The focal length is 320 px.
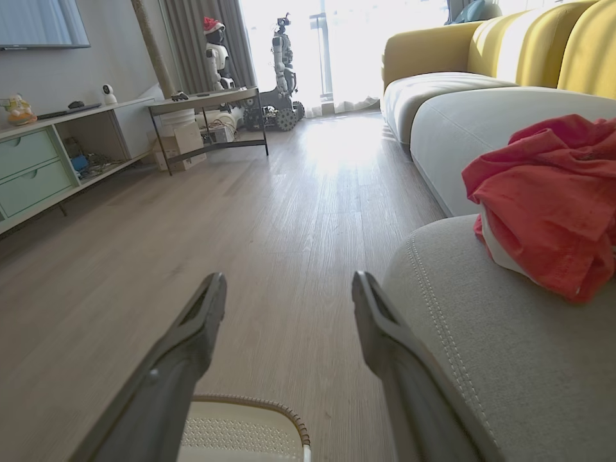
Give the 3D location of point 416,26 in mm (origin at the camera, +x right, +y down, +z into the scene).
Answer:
(1106, -2096, 3321)

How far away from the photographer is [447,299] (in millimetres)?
353

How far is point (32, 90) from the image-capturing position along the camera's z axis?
178.4 centimetres

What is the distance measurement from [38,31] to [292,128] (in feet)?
7.01

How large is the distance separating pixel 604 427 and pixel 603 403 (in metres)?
0.02

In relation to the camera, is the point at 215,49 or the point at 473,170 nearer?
the point at 473,170

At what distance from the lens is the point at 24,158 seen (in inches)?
54.80

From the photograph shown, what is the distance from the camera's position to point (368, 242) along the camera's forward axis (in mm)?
1138

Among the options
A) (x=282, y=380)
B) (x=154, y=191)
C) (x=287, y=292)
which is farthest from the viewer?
(x=154, y=191)

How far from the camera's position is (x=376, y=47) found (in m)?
3.46

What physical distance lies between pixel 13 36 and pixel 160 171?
3.733 ft

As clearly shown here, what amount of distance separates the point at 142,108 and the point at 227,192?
1.07 m

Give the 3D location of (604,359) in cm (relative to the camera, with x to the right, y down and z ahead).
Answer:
(21.9, 9.5, 24.4)

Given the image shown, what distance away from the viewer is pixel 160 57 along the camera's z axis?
2601 mm

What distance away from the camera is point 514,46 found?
5.715 feet

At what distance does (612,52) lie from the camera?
109.6 centimetres

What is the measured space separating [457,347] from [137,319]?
0.89 metres

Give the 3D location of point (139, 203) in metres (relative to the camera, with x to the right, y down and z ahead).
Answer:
(-1.005, -0.165, 1.840)

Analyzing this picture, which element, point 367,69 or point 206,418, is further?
point 367,69

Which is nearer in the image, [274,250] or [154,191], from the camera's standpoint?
[274,250]

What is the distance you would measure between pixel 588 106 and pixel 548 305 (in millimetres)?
871

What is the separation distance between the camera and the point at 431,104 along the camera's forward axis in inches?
55.71

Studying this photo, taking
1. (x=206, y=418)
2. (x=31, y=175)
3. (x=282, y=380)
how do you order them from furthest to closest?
1. (x=31, y=175)
2. (x=282, y=380)
3. (x=206, y=418)
